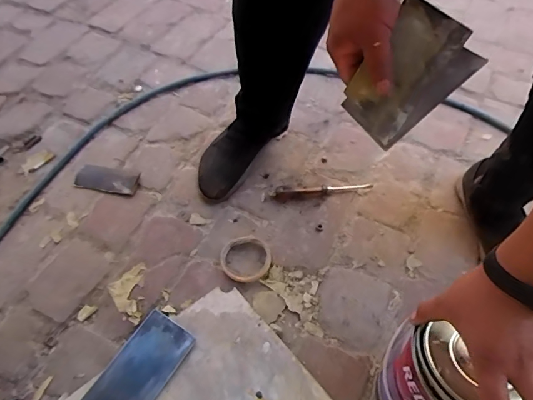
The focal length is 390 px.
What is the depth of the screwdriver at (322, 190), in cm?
78.8
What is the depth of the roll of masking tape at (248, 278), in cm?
70.7
